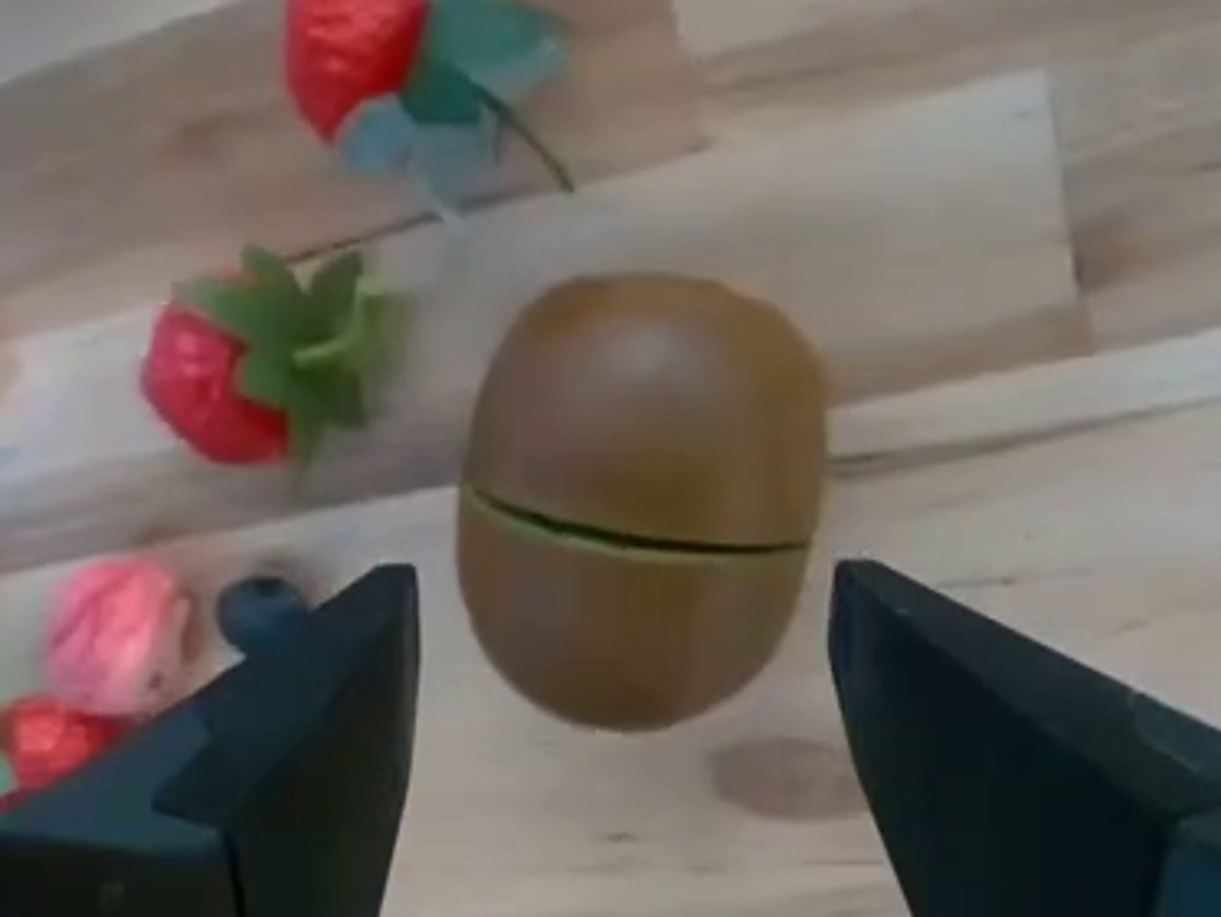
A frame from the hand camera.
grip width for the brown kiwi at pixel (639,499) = 2.0 inches
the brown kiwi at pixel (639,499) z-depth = 5.3 inches
